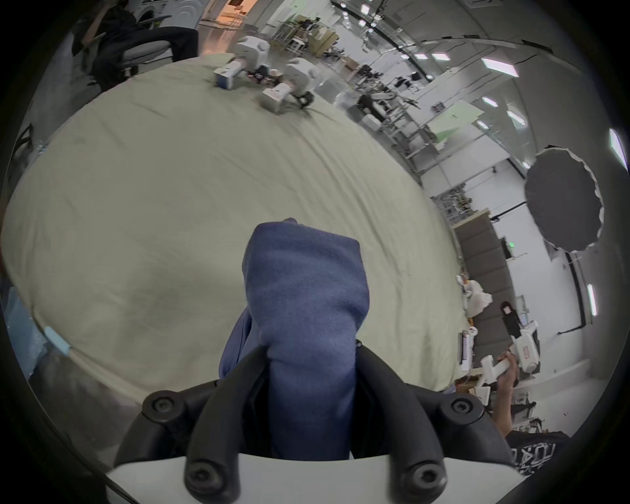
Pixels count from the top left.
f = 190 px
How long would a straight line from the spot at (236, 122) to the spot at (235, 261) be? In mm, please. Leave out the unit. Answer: 308
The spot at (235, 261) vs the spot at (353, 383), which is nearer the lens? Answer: spot at (353, 383)
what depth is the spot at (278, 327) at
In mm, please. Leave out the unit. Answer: 74
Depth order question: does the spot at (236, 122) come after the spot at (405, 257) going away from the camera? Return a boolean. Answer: False
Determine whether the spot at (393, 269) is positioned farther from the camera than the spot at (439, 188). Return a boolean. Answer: False
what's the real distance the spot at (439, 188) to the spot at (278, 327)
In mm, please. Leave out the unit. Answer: 3417
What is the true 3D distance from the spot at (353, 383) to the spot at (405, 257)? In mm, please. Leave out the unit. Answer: 514
